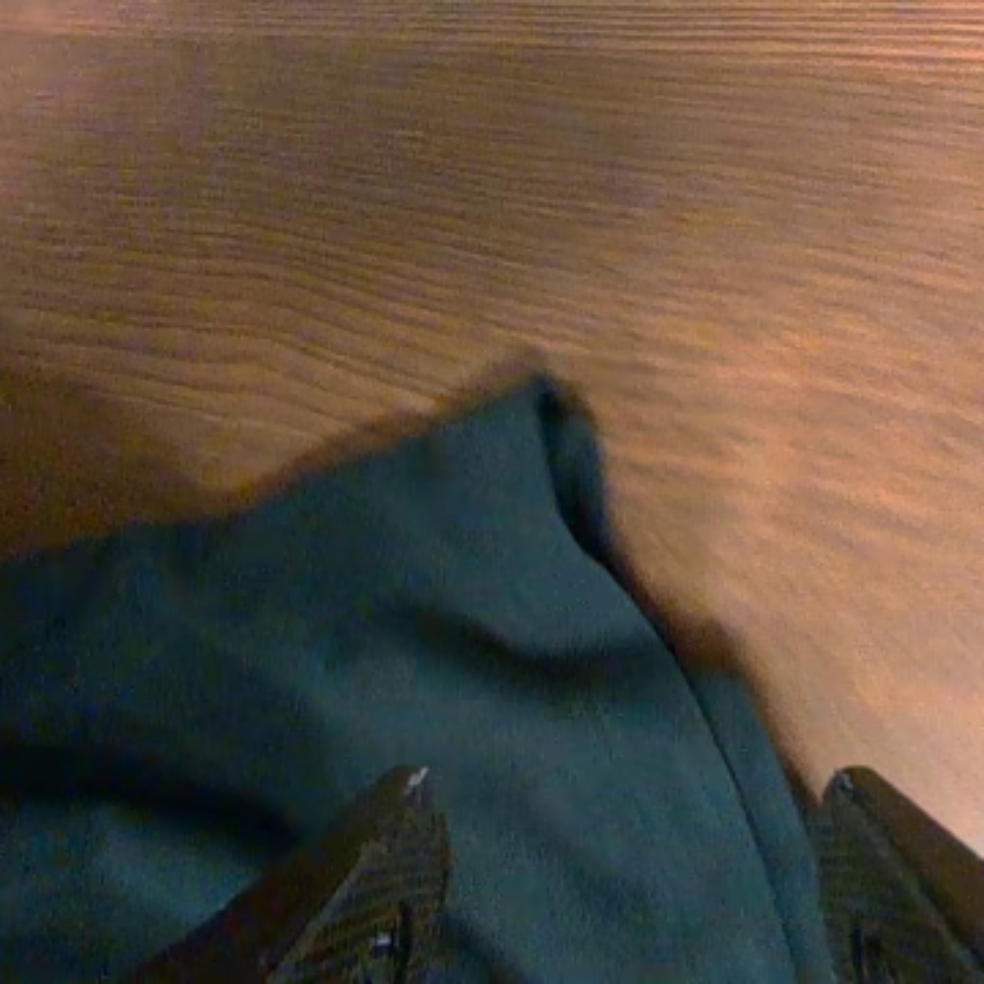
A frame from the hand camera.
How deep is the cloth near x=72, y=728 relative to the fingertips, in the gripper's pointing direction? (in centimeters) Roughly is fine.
12

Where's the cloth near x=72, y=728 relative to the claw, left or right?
left

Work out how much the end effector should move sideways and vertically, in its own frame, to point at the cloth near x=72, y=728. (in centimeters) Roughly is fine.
left by 15, down by 9

